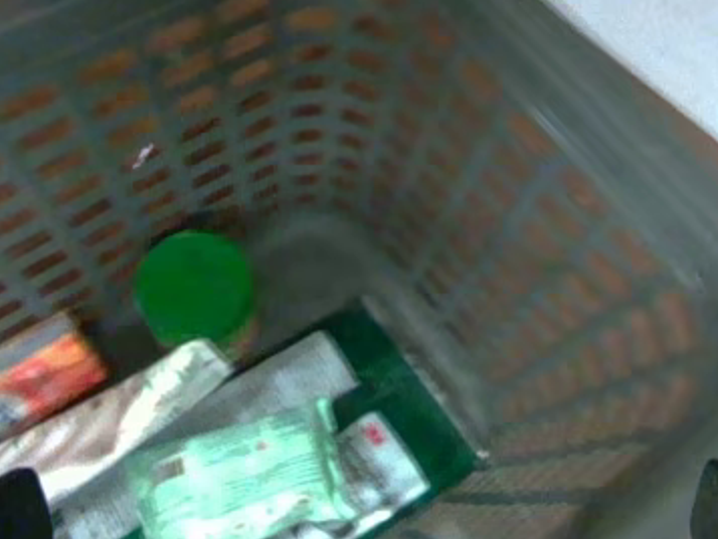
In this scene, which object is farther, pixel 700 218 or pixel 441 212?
pixel 441 212

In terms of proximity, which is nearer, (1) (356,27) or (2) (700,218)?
(2) (700,218)

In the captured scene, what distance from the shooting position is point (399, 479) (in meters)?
0.417

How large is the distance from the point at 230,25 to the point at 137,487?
0.276 m

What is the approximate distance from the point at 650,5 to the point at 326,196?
0.358m

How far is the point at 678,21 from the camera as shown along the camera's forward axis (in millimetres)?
568

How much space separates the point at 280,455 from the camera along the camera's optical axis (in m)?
0.387

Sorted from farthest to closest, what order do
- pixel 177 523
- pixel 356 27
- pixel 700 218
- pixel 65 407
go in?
pixel 65 407, pixel 177 523, pixel 356 27, pixel 700 218

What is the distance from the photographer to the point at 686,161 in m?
0.237

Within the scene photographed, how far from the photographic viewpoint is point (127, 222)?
38.8 cm

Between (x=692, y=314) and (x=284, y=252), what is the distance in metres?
0.301

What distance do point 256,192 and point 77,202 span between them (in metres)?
0.126

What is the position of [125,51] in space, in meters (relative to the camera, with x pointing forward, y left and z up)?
(0.294, 0.104, 0.098)

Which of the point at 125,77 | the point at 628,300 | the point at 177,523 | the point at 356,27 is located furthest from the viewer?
the point at 177,523

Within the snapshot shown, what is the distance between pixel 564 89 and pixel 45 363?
33.0 centimetres

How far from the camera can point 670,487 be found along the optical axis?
7.85 inches

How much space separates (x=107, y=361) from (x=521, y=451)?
27.7 centimetres

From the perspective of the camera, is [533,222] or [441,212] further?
[441,212]

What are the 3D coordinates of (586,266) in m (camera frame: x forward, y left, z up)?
(0.301, -0.106, 0.001)

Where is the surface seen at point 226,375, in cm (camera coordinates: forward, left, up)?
(42.2, 8.5, -6.8)

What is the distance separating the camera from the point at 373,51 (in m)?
0.353

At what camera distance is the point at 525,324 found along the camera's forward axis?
36.9cm

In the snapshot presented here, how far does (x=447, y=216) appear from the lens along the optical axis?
383mm
